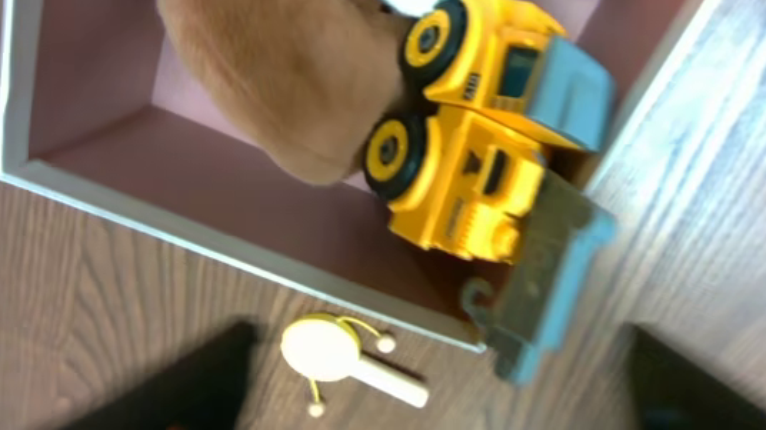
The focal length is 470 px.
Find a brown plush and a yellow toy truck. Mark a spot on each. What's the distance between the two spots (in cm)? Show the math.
Brown plush: at (286, 39), depth ≈ 15.8 cm
Yellow toy truck: at (515, 87), depth ≈ 14.2 cm
Gap in the image plane ≈ 7.8 cm
Depth gap = 15.8 - 14.2 = 1.6 cm
Total distance = √(gap in the image plane² + depth gap²) = √(7.8² + 1.6²) = 8.0 cm
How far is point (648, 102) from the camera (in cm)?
14.8
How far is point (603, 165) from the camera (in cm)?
15.4
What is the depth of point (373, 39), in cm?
16.3
